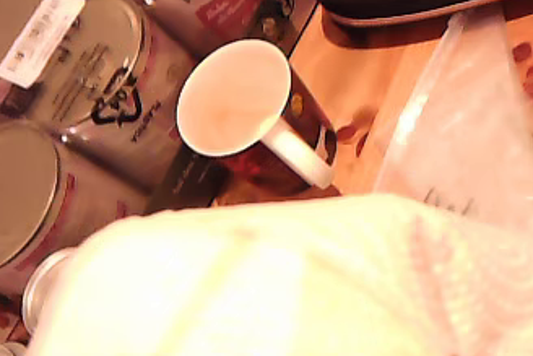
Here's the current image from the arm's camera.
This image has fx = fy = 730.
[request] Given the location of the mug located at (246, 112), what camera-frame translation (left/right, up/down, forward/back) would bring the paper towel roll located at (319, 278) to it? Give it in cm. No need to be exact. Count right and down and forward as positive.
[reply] (-7, -8, 35)
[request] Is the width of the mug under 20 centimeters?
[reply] yes
